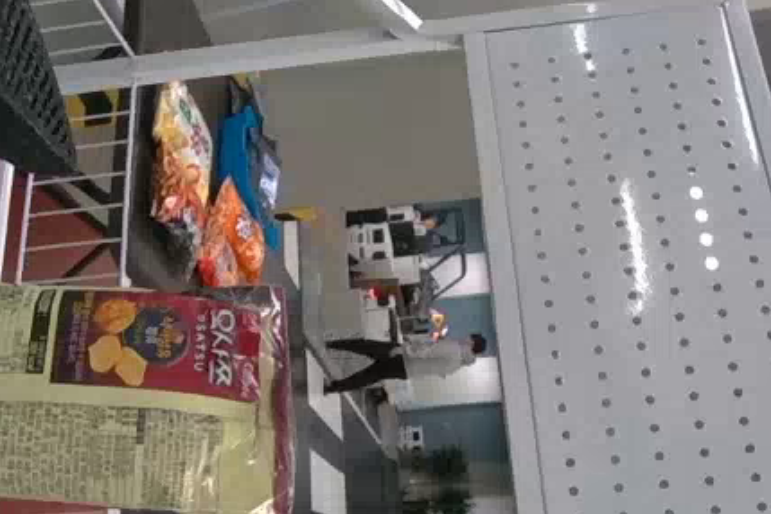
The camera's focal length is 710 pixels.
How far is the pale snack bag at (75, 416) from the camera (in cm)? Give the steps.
True span ≈ 12.0 cm
Opposite edges: (75, 501), (76, 289)
Span in pixels = √((76 - 75)² + (501 - 289)²) = 212 px
Distance = focal length × true span / span in pixels = 710 × 12.0 / 212 = 40.2 cm
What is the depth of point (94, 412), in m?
0.384
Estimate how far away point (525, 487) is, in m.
0.399
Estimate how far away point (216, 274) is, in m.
1.465
